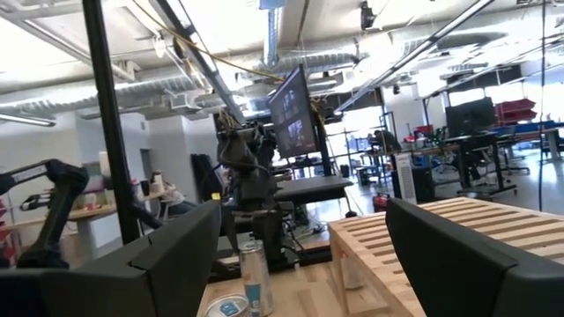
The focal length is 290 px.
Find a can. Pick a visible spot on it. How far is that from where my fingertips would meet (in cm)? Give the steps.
Where the fingertips would meet: pixel (307, 209), depth: about 10.9 cm
Can: pixel (256, 276), depth: about 54.0 cm
Forward = object depth - fingertip depth = 54.0 - 10.9 = 43.1 cm
Right of the fingertips: about -5.6 cm
Down from the fingertips: about 20.2 cm
Distance = sqrt(forward^2 + right^2 + down^2) = sqrt(43.1^2 + (-5.6)^2 + 20.2^2) = 47.9 cm
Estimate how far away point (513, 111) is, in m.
4.436
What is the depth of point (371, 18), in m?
3.816
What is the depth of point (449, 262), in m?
0.072
